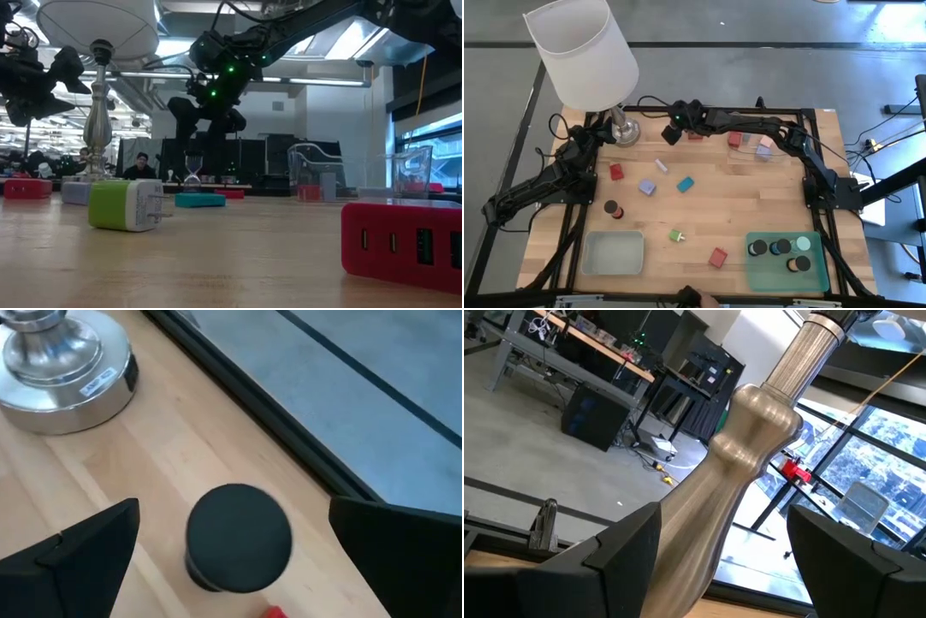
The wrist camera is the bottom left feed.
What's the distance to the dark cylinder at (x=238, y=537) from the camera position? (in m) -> 0.119 meters.
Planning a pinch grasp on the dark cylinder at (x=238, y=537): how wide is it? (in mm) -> 46 millimeters.
